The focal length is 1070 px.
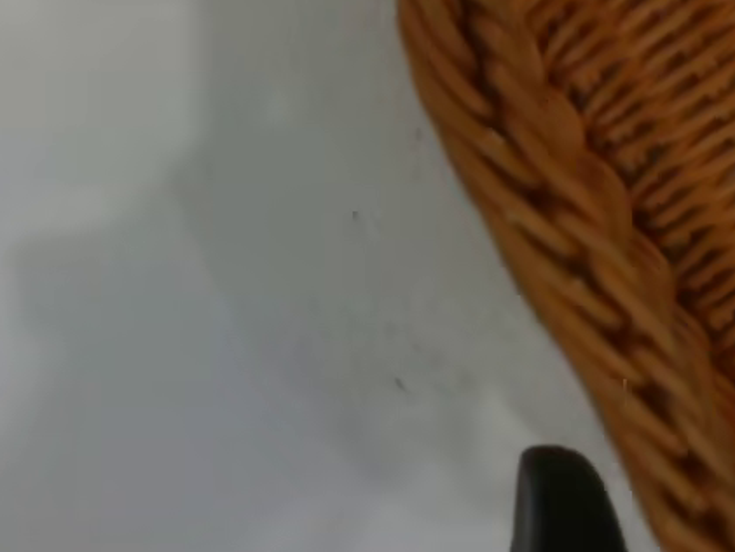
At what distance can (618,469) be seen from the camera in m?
0.268

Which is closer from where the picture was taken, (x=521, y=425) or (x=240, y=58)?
(x=240, y=58)

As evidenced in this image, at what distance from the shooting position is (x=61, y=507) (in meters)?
0.255

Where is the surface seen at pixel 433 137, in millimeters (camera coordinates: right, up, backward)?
(15, 32, -246)

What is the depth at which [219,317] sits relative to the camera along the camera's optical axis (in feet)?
0.819

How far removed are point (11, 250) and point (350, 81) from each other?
0.281 ft

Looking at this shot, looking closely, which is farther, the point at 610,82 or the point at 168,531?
the point at 168,531

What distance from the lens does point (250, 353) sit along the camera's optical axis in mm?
252

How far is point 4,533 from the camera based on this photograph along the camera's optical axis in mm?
255

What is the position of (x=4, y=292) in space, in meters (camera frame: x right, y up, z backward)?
(-0.083, -0.004, -0.243)

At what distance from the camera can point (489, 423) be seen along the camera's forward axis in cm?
26.3

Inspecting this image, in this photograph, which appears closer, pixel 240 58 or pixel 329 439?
pixel 240 58

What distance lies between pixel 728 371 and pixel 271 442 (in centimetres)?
10.8

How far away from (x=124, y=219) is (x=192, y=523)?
7.6cm

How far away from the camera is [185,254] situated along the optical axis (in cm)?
24.6

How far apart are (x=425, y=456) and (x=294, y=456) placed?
0.032 m

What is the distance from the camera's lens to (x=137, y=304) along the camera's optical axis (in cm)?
24.7

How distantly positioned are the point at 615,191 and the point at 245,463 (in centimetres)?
10.8

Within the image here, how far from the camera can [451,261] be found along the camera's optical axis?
0.253 metres

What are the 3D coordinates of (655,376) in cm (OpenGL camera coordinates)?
(4.6, -1.6, -17.2)

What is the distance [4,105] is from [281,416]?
0.095 metres
